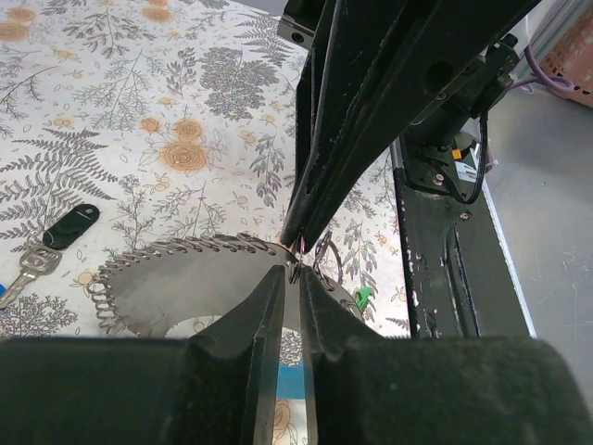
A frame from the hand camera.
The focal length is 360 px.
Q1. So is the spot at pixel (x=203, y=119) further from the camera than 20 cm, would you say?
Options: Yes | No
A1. Yes

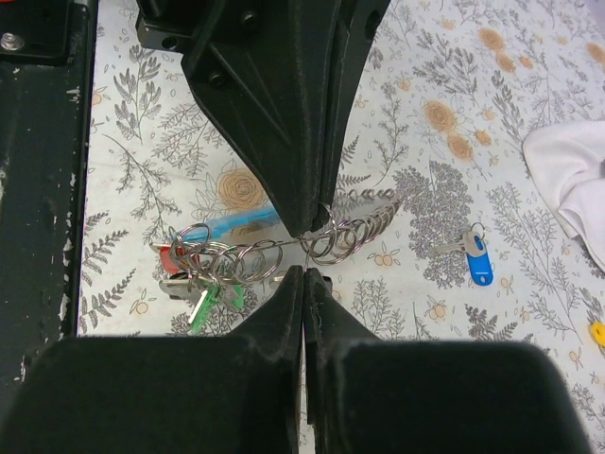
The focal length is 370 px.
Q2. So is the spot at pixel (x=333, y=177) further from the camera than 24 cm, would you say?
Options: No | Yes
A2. No

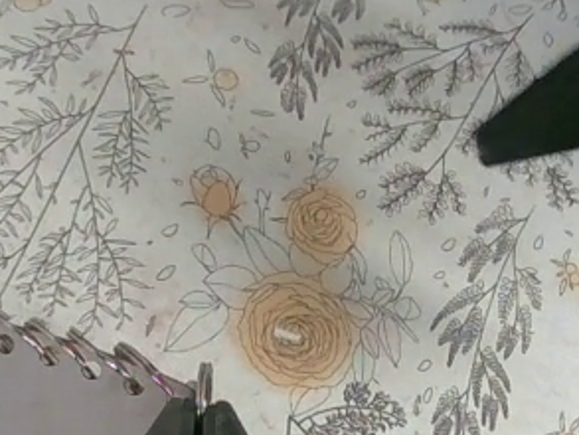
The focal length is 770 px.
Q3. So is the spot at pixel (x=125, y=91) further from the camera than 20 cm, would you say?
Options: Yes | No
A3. Yes

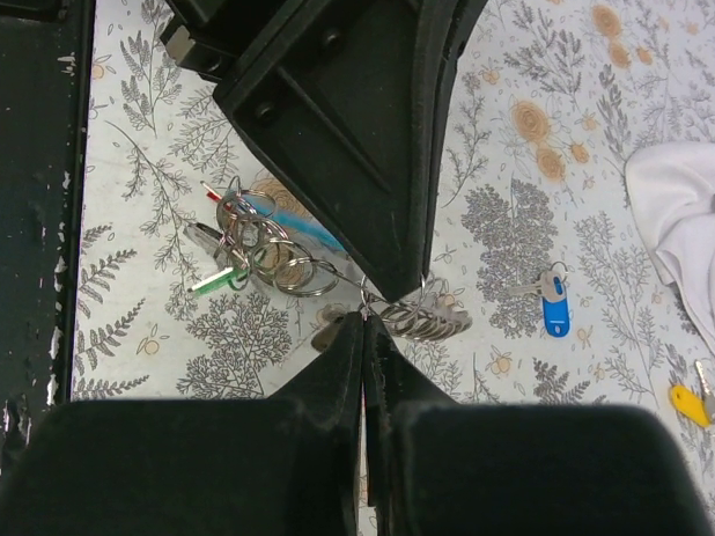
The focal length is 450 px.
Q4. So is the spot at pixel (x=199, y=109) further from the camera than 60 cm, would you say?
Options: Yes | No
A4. No

